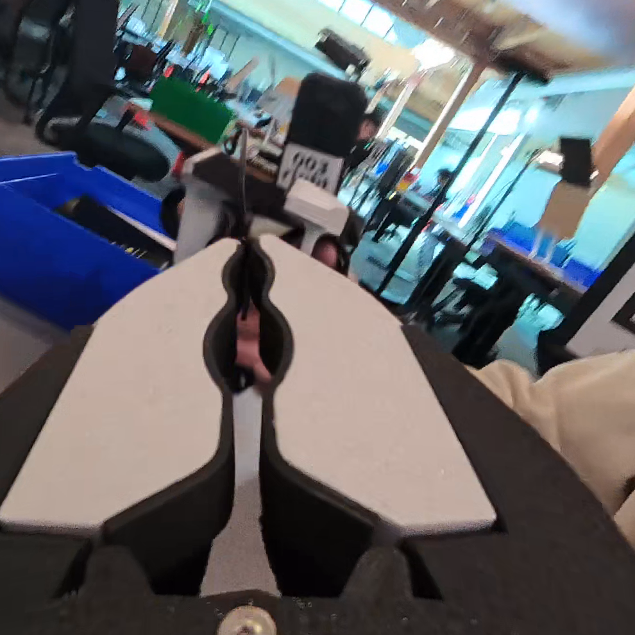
### How far off is point [222, 463] from point [94, 550] (m)?
0.02 meters

### Tell me the distance from the viewpoint to point [263, 245]. (Unit: m)
0.12 meters

### From where this photo was taken, how far away is point [430, 487] (m)?
0.07 meters

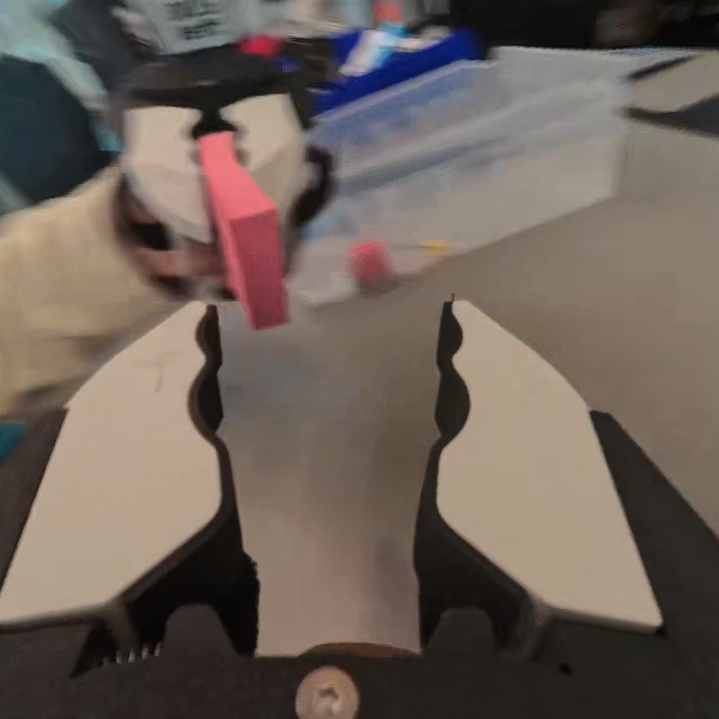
### How far off is point [592, 644] from point [323, 532] (m)?
0.21 meters

### Tell me the distance from the viewpoint to point [480, 70]. (Unit: m)
0.53 meters

### From where this photo was taken, how far away is point [430, 266] (m)?
0.43 meters

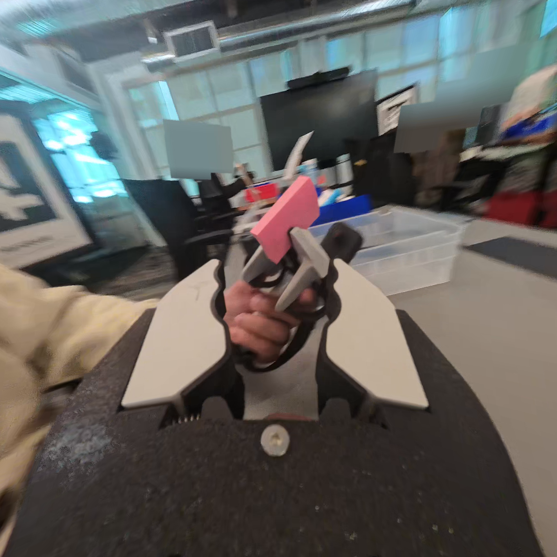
### How far off is point [237, 82] from point [105, 137] (m)?
2.65 meters

### Tell me the distance from the viewpoint to point [294, 87]. (Unit: m)
3.15 meters

### From where this photo was taken, how far away is point [303, 14] (m)?
3.44 meters

